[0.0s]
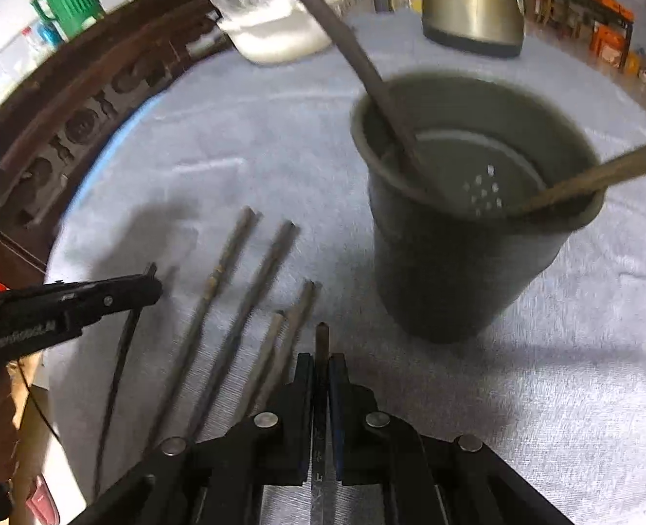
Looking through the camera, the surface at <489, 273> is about 0.069 meters away.
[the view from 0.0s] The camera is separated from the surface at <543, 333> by 0.123 meters.
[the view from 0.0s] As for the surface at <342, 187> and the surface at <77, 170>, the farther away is the surface at <77, 170>.
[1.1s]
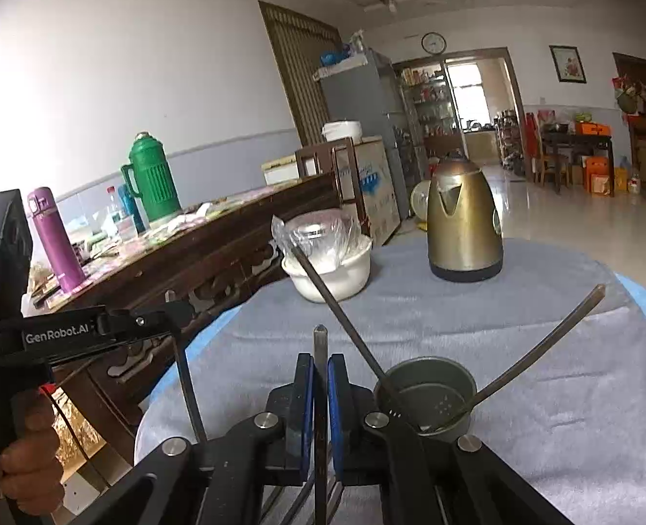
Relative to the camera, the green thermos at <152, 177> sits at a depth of 0.813 meters.
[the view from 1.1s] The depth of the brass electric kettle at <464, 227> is 0.473 meters.
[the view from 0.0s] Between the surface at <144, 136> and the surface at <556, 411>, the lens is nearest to the surface at <556, 411>.
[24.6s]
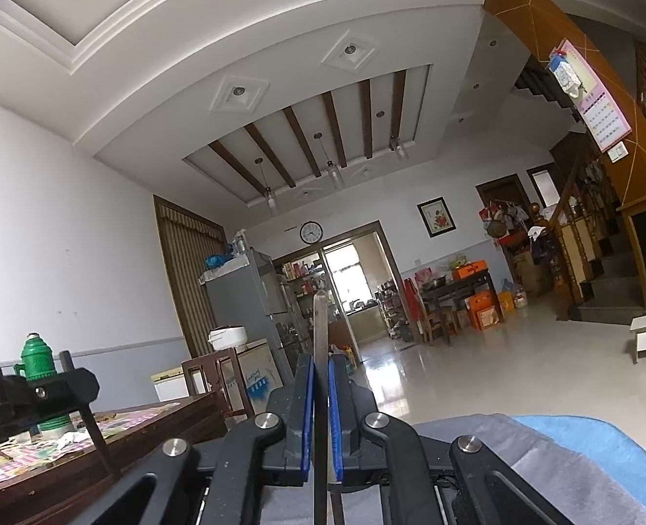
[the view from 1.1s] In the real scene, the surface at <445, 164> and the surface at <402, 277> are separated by 0.236 meters, point to point.
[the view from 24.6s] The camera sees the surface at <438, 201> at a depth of 4.510 meters.
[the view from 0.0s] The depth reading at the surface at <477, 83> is 0.087 meters.
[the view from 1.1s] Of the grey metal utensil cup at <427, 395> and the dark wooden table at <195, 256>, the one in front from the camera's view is the grey metal utensil cup.
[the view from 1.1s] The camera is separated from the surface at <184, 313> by 0.181 meters.
